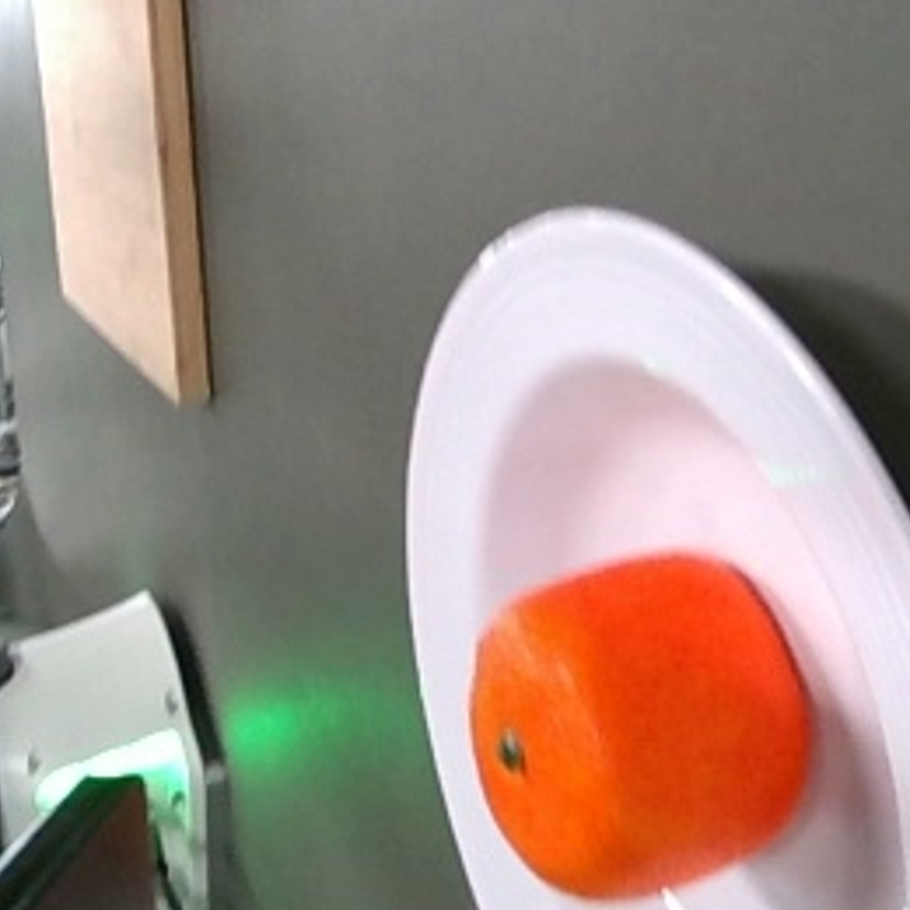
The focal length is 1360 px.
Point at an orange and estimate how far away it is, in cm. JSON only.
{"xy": [638, 694], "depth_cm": 24.9}
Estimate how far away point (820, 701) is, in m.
0.257
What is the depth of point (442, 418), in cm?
33.6
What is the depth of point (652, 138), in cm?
29.8
